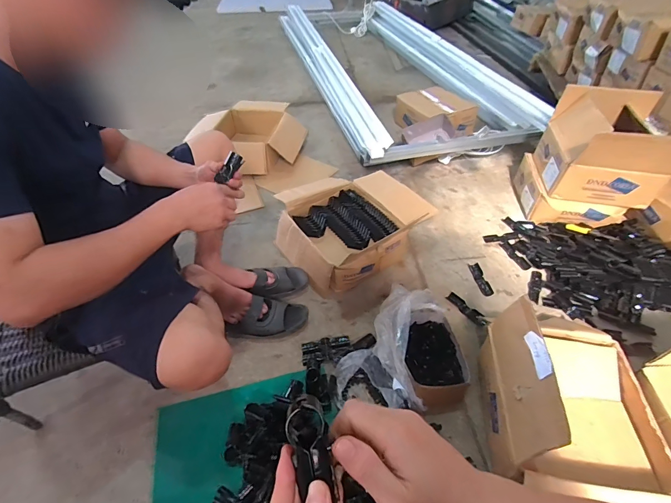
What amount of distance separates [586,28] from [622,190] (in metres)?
0.948

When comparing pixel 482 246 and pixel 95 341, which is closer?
pixel 95 341

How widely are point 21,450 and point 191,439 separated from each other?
0.372 metres

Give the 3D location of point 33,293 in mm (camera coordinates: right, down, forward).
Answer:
(-419, 58, 490)

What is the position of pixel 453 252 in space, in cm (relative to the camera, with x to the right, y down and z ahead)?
(40.1, 0.3, 120.0)

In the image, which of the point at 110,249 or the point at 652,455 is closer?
the point at 110,249

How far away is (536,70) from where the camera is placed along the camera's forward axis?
207.5 centimetres

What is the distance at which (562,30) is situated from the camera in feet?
5.604

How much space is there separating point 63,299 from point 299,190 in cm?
83.6

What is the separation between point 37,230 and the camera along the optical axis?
0.516 metres

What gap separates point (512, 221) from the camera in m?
1.264

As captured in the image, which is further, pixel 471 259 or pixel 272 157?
pixel 272 157

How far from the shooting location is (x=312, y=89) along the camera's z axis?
84.14 inches

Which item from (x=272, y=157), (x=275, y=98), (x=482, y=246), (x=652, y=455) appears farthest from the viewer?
(x=275, y=98)

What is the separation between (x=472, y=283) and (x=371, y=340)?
364 millimetres

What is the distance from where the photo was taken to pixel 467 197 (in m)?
1.418

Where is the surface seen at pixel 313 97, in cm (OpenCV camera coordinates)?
(-13.4, -93.9, 215.3)

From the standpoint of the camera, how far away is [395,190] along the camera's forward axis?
1.226m

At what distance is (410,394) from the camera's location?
0.787m

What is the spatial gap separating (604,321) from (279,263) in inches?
37.66

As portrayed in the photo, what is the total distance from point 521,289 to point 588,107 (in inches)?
22.20

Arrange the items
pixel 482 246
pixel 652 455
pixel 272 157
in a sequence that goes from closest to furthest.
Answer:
pixel 652 455 → pixel 482 246 → pixel 272 157

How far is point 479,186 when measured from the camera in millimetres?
1465
